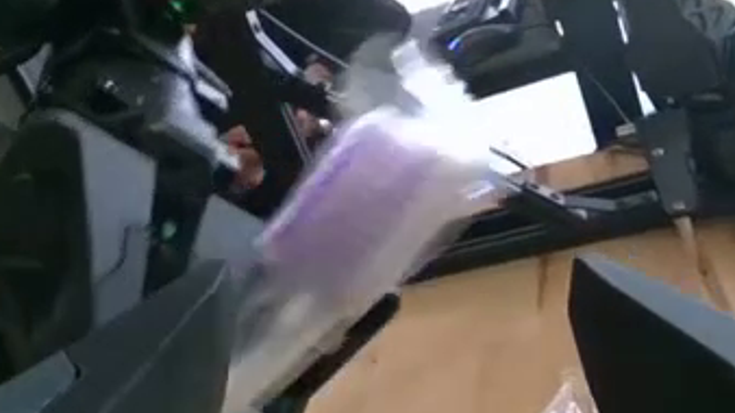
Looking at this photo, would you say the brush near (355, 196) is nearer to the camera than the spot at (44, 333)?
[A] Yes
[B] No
A
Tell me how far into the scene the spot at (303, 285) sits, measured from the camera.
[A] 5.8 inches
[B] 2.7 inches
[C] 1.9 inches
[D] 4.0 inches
D
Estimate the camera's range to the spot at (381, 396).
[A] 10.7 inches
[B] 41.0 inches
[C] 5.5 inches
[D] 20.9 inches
D
